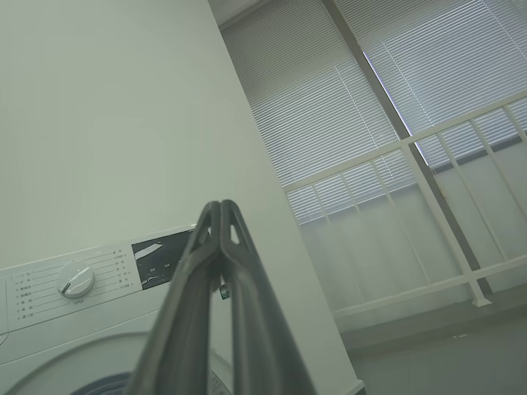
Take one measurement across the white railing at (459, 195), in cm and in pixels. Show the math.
True size ≈ 88.7 cm
Opposite edges: (432, 127), (491, 275)
Size in the image = √((491 - 432)² + (275 - 127)²) = 159 px
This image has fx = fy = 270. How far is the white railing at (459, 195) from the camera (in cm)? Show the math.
Distance = focal length × true size / size in the image = 270 × 88.7 / 159 = 150.6 cm
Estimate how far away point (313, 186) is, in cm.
180.2
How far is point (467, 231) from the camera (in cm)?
148.1
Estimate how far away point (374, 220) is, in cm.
167.6
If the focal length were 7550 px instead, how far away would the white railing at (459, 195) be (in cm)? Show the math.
Distance = focal length × true size / size in the image = 7550 × 88.7 / 159 = 4211.9 cm
